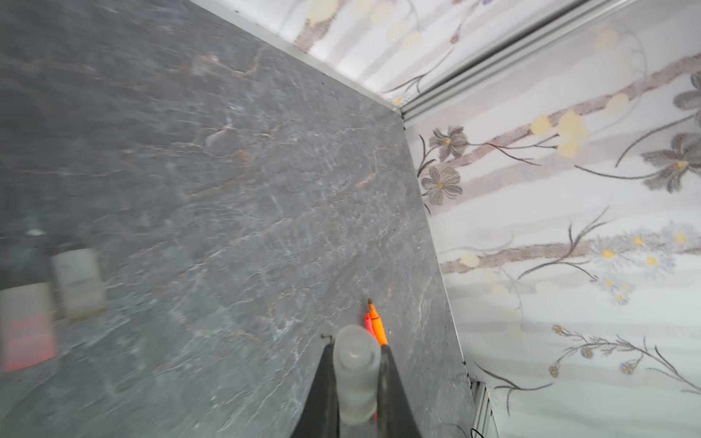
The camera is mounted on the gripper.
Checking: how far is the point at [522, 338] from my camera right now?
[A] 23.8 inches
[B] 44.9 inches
[A]
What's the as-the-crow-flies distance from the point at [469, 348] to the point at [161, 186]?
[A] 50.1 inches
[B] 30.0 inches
[B]
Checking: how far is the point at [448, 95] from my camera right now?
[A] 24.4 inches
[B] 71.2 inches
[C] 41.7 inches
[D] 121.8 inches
[A]
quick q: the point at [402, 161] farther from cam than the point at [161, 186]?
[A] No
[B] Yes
[B]
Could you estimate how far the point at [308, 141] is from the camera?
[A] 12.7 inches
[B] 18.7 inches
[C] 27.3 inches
[A]
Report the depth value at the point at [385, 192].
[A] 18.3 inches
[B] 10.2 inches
[A]
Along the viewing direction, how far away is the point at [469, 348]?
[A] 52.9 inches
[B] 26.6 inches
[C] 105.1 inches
[B]
